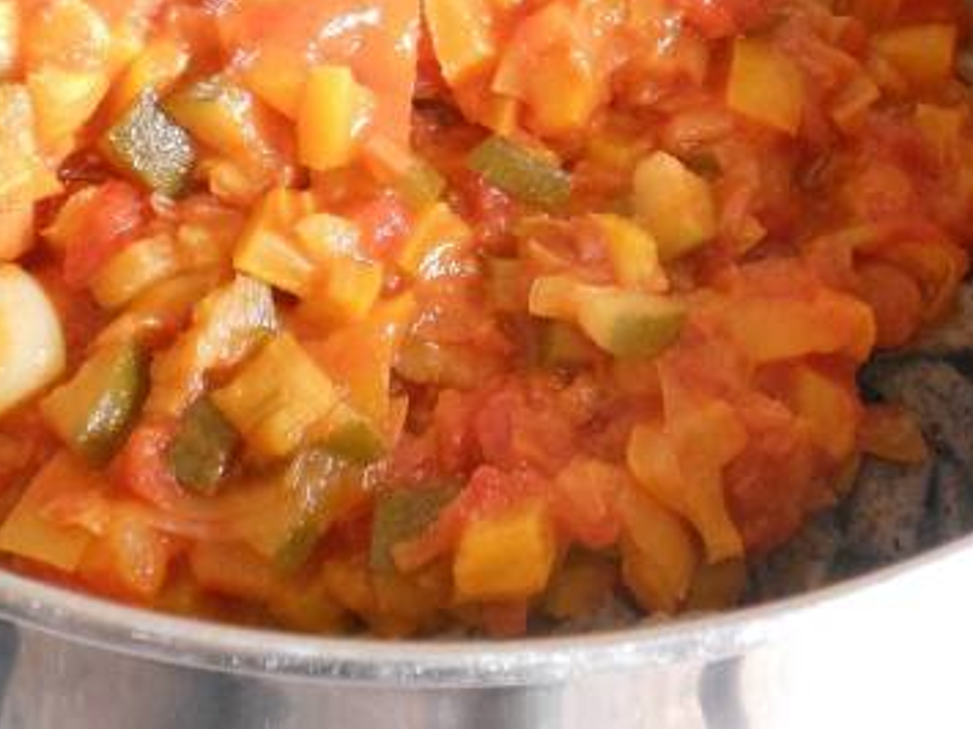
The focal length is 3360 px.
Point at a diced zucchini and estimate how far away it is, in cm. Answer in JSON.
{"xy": [212, 341], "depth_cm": 40.8}
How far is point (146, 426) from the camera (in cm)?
40.1
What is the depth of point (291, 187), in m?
0.43
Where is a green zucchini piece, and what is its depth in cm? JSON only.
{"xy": [100, 401], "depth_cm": 40.3}
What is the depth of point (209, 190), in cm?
43.1
